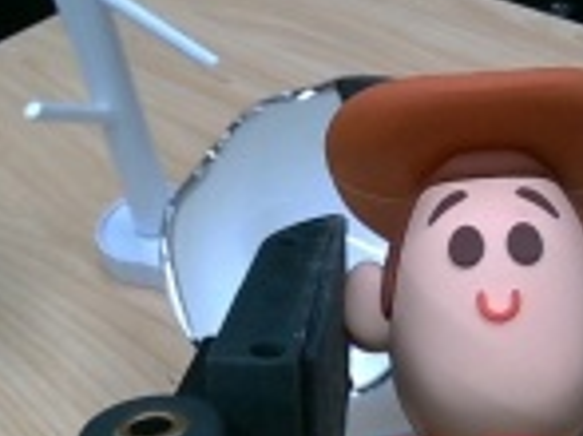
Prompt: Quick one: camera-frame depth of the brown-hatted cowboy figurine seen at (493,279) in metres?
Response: 0.088

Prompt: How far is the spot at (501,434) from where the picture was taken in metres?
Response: 0.085

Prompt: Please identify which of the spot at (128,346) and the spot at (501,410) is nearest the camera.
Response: spot at (501,410)

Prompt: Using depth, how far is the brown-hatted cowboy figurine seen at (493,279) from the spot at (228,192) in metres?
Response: 0.262

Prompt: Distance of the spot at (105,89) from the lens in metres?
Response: 0.377

